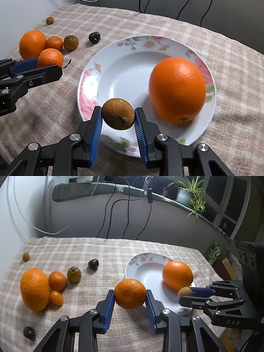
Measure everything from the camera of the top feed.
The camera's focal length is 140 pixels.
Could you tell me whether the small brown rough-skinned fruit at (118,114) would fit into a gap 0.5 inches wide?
Nope.
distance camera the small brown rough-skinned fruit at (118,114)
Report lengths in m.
0.107 meters.
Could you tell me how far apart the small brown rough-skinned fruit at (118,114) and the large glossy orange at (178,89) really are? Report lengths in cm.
5.9 centimeters.
